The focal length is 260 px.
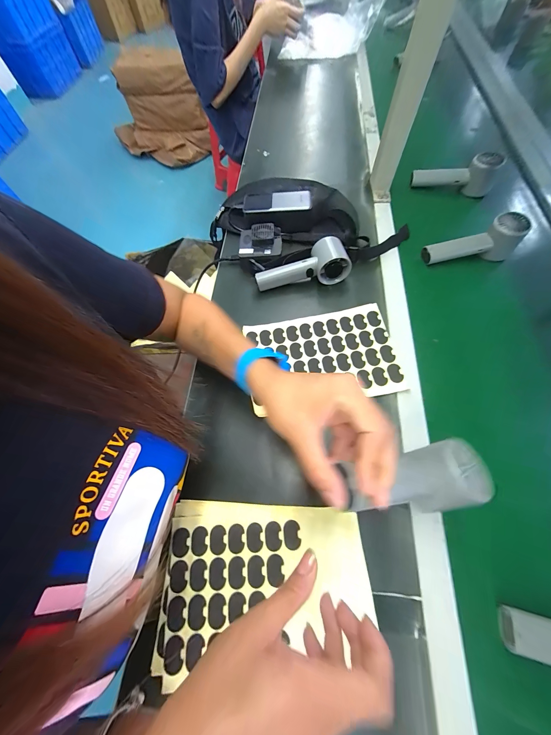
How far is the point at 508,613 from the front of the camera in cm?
25.0

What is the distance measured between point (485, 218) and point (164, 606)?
1061 millimetres

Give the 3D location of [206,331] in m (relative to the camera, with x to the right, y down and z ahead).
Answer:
(-0.079, -0.041, 0.295)

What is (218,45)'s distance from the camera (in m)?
0.751

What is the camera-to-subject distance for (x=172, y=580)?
11.41 inches

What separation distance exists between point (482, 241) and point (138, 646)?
811 millimetres

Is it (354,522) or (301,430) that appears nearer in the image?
(301,430)

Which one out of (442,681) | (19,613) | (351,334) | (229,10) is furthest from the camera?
(229,10)

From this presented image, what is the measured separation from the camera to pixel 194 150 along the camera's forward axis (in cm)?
191.5

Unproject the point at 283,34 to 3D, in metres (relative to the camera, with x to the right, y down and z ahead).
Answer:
(0.027, -1.116, 0.863)

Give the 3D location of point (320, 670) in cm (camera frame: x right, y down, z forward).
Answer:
(2.6, 17.4, 14.8)

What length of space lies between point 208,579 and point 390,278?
1.690 ft

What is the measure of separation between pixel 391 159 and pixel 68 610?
1.693m

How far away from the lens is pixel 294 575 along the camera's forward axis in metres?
0.189

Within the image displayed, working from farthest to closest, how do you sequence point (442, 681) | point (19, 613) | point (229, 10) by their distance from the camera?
point (229, 10) > point (442, 681) > point (19, 613)

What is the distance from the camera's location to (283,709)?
13.8cm

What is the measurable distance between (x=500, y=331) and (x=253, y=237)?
0.547 metres

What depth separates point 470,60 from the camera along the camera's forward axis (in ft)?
2.708

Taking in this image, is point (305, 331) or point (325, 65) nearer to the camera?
point (305, 331)

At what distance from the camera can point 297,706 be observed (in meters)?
0.138

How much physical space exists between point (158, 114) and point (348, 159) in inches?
79.93

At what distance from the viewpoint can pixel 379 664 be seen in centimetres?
15.1

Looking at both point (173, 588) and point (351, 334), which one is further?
point (351, 334)
